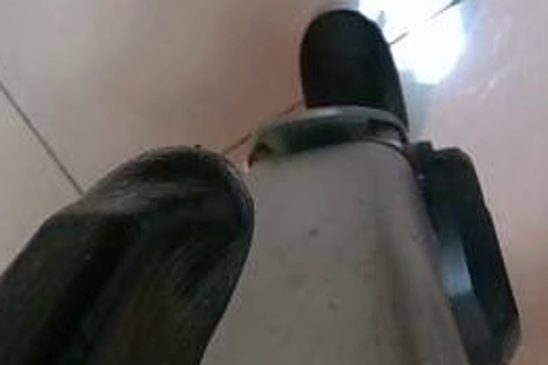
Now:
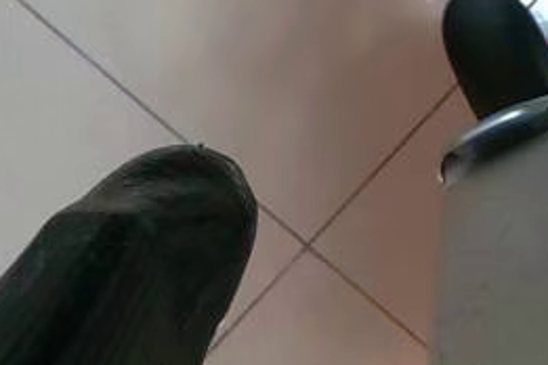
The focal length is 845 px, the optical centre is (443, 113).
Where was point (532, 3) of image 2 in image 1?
[394, 41]
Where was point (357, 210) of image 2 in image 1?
hidden
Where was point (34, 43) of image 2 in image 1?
out of view
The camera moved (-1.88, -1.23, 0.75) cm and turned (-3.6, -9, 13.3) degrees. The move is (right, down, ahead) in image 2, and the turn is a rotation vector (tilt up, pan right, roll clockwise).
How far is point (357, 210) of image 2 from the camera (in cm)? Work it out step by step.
In image 1: hidden, so can't triangulate
Depth by eye ≈ 66.7 cm
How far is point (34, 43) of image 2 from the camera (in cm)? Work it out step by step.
In image 1: out of view, so can't triangulate
Depth by eye ≈ 63.9 cm
